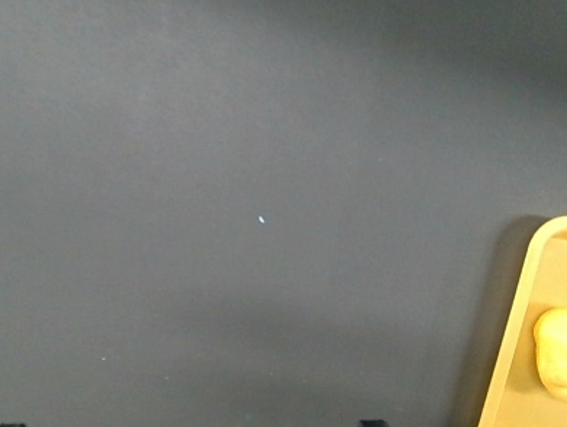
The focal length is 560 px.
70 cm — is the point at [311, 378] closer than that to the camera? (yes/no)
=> yes
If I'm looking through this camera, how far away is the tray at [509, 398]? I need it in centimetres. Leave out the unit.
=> 59.1
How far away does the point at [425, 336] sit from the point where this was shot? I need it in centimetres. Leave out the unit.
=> 58.0
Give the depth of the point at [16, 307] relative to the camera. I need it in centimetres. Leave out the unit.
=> 54.2
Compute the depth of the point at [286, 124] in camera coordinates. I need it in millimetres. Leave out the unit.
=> 549
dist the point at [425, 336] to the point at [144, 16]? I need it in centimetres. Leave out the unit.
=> 41.8
